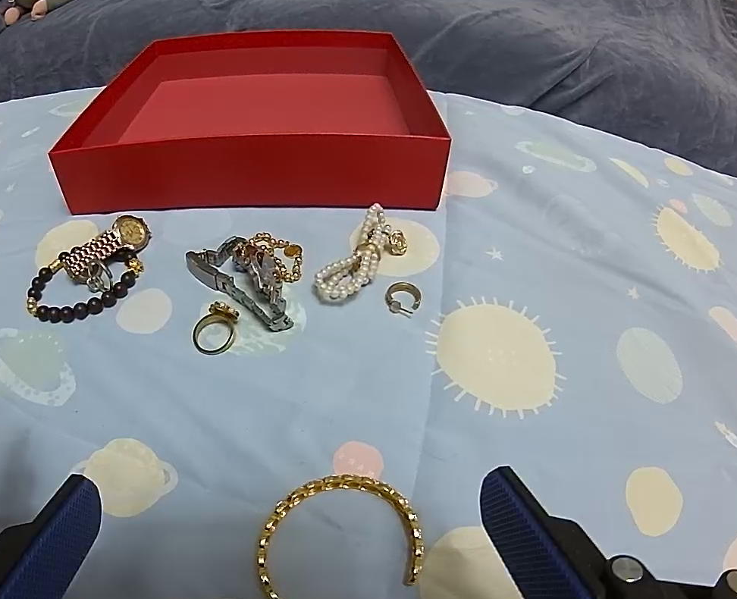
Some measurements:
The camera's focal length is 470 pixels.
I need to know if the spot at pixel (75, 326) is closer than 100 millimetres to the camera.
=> no
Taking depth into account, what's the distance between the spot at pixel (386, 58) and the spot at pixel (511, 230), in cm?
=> about 25.8 centimetres
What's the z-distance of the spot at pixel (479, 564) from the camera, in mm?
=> about 149 millimetres
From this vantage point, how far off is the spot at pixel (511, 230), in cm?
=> about 28.2 centimetres
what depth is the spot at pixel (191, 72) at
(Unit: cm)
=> about 41.5 centimetres
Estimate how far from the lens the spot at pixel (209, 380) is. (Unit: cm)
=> about 19.1 centimetres
